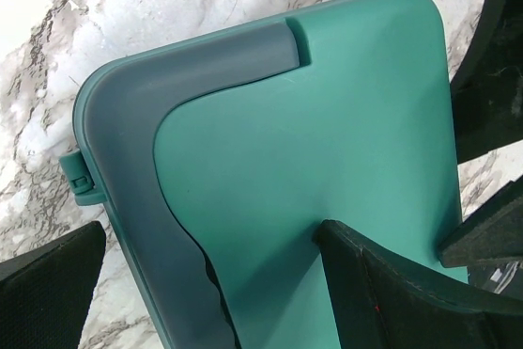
Input: You're trying to reach the small teal latch. Move left or right?
Output: left
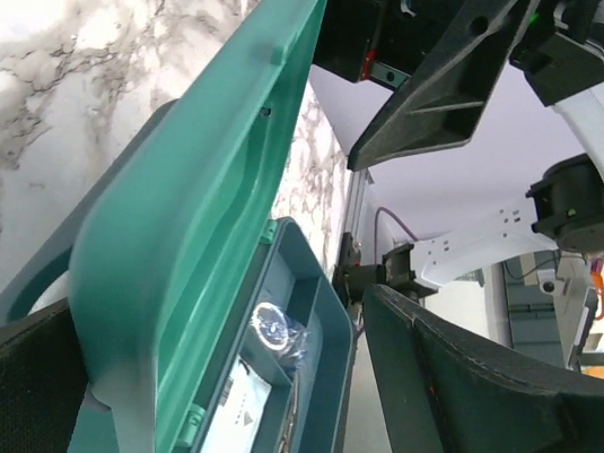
Input: You're trying to reach the small teal latch at [194, 417]. Move left or right?
Output: left
